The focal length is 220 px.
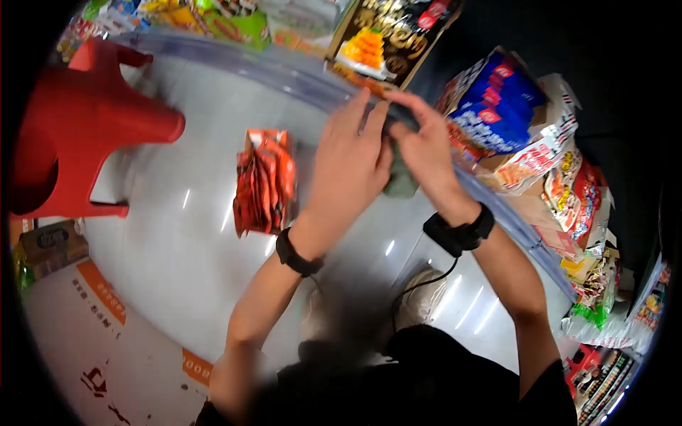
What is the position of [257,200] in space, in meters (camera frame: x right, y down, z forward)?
(-0.142, -0.022, 0.339)

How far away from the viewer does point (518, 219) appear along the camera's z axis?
38.4 centimetres

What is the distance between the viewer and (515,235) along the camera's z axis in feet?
1.412

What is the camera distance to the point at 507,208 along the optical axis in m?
0.371

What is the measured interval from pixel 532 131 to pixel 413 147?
203 mm

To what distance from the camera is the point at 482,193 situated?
37.2 centimetres

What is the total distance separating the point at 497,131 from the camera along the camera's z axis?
221 mm

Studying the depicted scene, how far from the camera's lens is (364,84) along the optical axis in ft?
0.878

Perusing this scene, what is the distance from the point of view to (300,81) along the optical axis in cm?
32.4

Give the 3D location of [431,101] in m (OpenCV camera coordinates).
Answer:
(0.150, -0.192, 0.315)

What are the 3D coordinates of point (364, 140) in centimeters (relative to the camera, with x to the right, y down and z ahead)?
(2.2, -7.6, 21.7)

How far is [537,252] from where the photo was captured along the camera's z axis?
1.427ft

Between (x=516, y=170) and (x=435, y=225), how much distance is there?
176 millimetres

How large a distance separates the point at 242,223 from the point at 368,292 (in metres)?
0.359

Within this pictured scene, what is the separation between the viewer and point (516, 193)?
29.4cm
